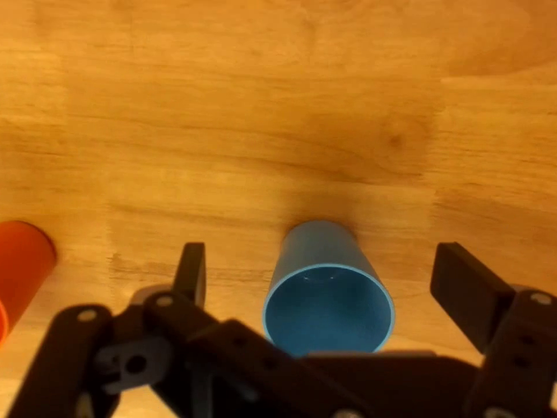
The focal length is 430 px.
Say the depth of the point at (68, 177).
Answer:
It's roughly 12.6 inches from the lens.
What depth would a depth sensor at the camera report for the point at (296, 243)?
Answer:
11.6 inches.
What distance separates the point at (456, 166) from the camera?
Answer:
It's about 12.3 inches away.
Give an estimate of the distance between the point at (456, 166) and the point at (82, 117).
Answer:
I'd say 10.6 inches.
